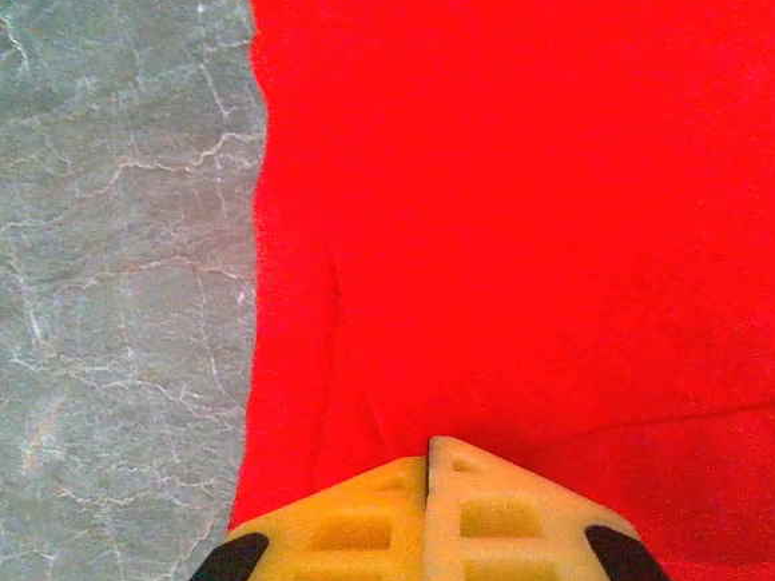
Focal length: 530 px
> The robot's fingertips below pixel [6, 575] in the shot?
no
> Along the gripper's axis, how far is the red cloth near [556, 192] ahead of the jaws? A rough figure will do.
2cm
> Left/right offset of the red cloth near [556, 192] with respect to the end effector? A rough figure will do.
right 2cm
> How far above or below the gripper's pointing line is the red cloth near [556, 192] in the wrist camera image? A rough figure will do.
up 4cm
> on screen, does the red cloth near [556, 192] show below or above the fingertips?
above
